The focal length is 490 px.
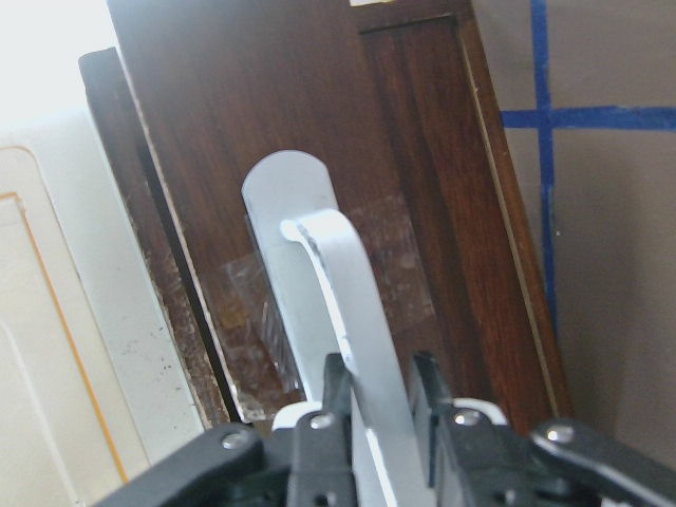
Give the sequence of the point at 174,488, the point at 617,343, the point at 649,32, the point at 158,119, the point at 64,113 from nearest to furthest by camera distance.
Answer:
the point at 174,488
the point at 158,119
the point at 649,32
the point at 64,113
the point at 617,343

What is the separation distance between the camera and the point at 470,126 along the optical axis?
0.897 ft

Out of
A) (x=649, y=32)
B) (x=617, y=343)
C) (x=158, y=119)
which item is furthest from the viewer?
(x=617, y=343)

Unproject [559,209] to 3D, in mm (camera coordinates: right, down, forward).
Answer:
(114, -22, 265)

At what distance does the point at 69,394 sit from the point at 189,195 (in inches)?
4.67

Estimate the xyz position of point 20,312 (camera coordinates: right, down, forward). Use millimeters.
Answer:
(-138, 26, 209)

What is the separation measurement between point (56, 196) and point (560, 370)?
0.284m

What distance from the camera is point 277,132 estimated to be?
0.171 metres

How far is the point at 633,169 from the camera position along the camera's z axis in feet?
0.714

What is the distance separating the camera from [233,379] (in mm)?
171

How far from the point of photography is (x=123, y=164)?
0.716 ft

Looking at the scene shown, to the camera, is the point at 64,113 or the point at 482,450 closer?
the point at 482,450

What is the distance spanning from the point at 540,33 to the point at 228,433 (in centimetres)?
22.9

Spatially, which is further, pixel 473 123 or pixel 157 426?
pixel 473 123

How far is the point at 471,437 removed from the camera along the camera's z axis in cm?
10.1

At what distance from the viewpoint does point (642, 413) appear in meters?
0.262

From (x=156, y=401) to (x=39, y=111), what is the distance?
13.7cm

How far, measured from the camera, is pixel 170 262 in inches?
8.82

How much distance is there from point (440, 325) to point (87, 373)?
0.575 ft

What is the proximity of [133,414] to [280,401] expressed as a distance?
0.091 meters

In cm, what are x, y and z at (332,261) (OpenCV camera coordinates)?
(-0.4, 0.3, 13.6)

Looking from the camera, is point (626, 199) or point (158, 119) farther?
point (626, 199)

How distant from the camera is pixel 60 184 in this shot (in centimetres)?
21.3
